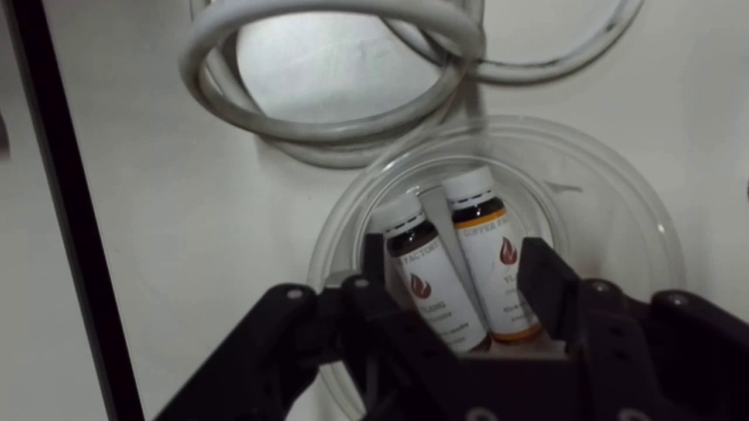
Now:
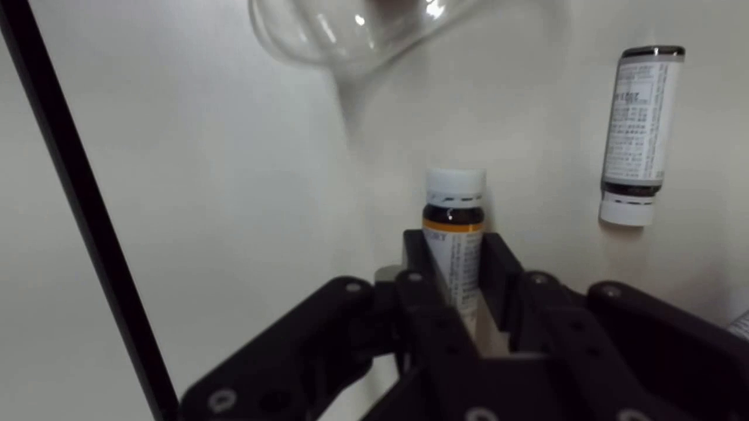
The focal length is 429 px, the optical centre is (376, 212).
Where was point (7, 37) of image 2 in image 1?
[79, 280]
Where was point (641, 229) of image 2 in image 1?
out of view
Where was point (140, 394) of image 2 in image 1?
out of view
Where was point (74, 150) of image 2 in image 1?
[127, 388]
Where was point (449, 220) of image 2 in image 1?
moved
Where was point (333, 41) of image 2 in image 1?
hidden
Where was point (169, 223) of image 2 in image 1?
out of view
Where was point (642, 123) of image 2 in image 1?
out of view
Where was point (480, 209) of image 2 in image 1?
moved
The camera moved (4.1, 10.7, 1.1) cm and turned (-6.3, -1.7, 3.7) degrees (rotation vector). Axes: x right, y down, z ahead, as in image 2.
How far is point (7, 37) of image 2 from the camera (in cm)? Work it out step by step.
In image 1: (79, 280)
Lens distortion: small
Corrected for the turn = (79, 280) rotated by (6.3, 1.7, -3.7) degrees = (105, 249)
Disparity in y = 249 − 37 = 212 px
Pixels from centre = 249 − 212 = 37 px
Depth = (focal length × move down − pixels from centre × move ahead) / disparity = (429 × 10.7 − 37 × 1.1) / 212 = (4590.3 − 40.7) / 212 = 4549.6 / 212 = 21.5 cm
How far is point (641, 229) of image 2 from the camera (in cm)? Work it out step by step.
In image 1: out of view, so can't triangulate
Depth ≈ 21.8 cm
